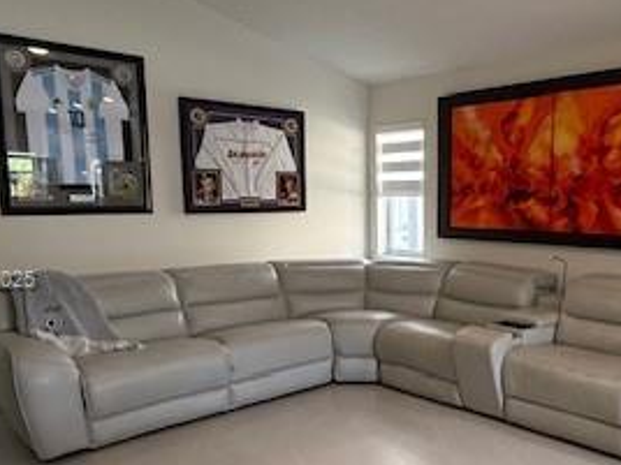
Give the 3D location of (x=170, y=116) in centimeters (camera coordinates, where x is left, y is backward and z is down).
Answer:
(93, -477, -82)

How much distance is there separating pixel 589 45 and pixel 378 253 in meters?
2.73

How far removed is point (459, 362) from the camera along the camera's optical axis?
338 centimetres

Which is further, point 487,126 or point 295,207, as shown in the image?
point 295,207

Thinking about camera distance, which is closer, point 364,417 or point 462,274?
point 364,417

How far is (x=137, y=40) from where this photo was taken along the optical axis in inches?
183

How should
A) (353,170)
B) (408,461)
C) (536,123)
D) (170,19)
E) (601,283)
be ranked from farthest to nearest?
(353,170), (170,19), (536,123), (601,283), (408,461)

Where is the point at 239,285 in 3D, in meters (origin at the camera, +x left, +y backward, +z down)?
(0.45, -4.57, 0.42)

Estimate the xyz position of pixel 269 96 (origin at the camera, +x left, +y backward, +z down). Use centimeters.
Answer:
(25, -516, -110)

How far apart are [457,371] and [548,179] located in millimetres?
1571

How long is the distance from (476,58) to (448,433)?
2807 mm

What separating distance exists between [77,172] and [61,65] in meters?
0.68

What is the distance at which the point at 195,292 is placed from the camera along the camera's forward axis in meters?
4.40

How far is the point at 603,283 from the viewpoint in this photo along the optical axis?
3.35 metres

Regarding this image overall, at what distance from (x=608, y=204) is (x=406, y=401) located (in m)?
1.88

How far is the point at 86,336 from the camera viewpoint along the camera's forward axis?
3826mm

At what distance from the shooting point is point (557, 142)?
388cm

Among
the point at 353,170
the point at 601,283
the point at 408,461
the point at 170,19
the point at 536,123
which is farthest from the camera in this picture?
the point at 353,170

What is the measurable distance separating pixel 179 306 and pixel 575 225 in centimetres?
280

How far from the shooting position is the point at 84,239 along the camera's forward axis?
4.50 metres

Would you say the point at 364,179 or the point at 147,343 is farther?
the point at 364,179

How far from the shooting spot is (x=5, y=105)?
425 cm

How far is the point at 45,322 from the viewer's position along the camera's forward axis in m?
3.72
